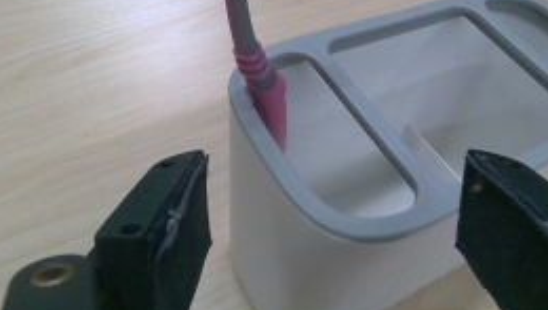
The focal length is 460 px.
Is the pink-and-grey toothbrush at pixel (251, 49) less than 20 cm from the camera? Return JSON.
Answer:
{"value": true}
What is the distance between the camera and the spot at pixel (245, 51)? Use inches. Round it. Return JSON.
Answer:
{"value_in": 5}
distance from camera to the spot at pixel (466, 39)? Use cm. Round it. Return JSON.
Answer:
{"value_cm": 19}
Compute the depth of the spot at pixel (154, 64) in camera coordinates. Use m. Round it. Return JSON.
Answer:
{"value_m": 0.30}
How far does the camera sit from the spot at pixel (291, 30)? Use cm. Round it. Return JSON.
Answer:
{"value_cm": 34}
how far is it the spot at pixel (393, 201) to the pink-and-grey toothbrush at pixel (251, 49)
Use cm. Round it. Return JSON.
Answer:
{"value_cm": 16}
